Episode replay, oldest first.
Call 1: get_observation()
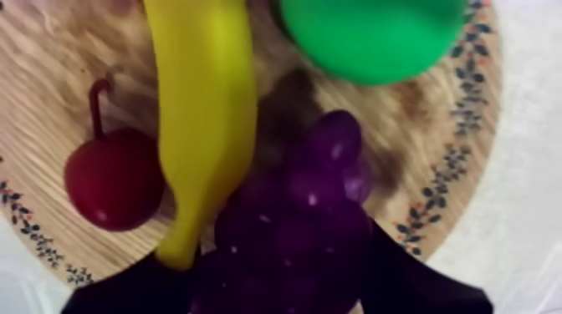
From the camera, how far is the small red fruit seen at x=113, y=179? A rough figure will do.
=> 11 cm
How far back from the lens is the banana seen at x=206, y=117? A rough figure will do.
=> 10 cm
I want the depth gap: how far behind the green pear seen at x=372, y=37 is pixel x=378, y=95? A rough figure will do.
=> 5 cm
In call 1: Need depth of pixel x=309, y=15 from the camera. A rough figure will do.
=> 9 cm
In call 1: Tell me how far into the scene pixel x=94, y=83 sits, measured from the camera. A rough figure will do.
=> 13 cm
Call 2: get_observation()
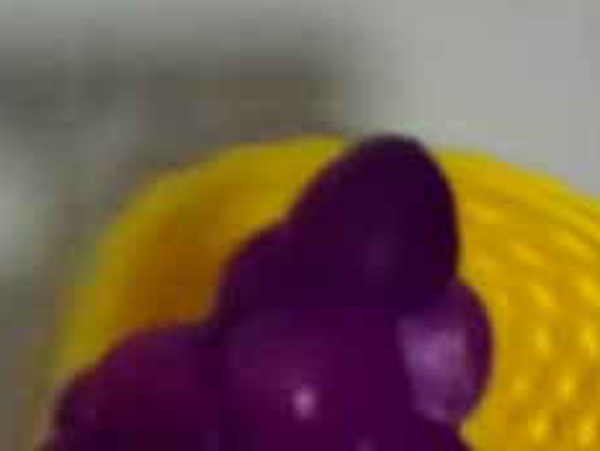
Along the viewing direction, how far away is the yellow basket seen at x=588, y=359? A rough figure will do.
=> 28 cm
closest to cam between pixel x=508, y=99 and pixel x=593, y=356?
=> pixel x=593, y=356
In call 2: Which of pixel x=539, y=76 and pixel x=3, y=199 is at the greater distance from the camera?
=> pixel x=539, y=76
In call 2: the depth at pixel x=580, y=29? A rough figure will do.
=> 38 cm
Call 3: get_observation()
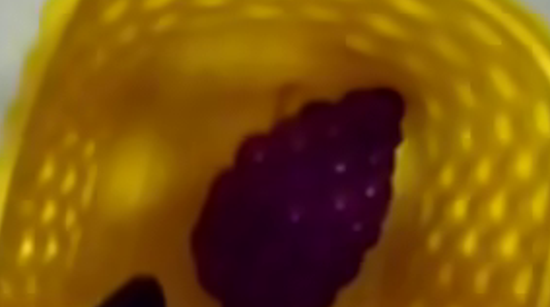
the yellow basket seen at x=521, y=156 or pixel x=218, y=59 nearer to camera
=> the yellow basket seen at x=521, y=156
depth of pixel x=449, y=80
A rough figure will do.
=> 27 cm
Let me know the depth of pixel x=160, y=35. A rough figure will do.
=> 27 cm
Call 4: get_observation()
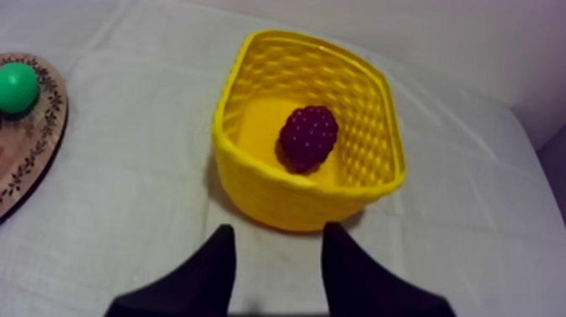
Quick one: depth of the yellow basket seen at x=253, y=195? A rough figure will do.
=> 28 cm
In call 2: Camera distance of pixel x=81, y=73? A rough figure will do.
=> 33 cm
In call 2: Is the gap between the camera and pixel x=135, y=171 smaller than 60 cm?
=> yes
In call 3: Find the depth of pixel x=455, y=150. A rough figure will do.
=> 29 cm
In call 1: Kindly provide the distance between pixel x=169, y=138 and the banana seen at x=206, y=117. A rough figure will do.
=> 2 cm
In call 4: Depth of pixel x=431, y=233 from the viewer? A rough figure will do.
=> 39 cm
